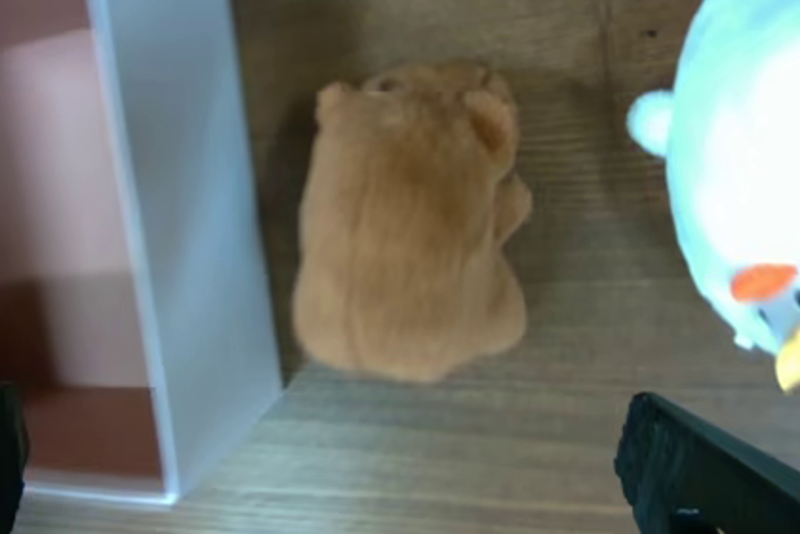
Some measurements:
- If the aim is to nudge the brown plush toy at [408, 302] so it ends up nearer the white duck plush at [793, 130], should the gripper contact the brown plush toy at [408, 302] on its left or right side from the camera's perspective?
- left
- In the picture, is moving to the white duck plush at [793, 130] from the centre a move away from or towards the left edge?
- away from
